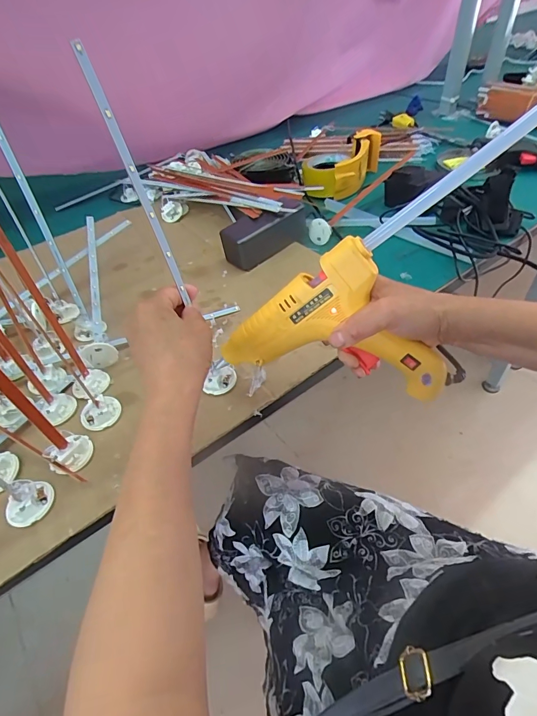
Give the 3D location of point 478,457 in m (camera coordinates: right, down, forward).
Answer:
(0.642, 0.306, 1.205)

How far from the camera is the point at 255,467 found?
572 mm

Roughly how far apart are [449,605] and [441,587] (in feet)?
0.097

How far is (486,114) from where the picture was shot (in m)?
0.950

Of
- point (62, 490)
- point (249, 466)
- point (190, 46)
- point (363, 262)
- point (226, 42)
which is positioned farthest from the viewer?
point (226, 42)

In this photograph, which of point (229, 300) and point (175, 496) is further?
point (229, 300)

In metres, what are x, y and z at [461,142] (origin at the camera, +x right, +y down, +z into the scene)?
(0.435, -0.486, 0.889)

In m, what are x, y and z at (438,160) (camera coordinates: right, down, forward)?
(0.353, -0.410, 0.816)

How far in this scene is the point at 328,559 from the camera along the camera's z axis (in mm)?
454

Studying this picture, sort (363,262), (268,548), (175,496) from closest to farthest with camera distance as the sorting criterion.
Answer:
(175,496), (363,262), (268,548)

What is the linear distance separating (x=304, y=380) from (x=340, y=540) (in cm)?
19.8

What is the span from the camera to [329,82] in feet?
3.485

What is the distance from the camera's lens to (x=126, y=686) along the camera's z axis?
0.165 meters

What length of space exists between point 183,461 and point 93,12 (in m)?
0.554

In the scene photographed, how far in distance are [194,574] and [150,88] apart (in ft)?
2.652

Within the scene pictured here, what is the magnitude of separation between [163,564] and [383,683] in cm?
18.1

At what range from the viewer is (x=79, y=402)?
41.7cm

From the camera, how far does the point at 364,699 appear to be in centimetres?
27.5

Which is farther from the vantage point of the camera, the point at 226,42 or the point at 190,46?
the point at 226,42

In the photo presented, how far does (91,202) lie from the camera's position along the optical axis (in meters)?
0.792

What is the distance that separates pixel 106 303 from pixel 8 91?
0.411 meters

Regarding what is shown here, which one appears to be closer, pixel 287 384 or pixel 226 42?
pixel 287 384

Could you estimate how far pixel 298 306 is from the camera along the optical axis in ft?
1.119
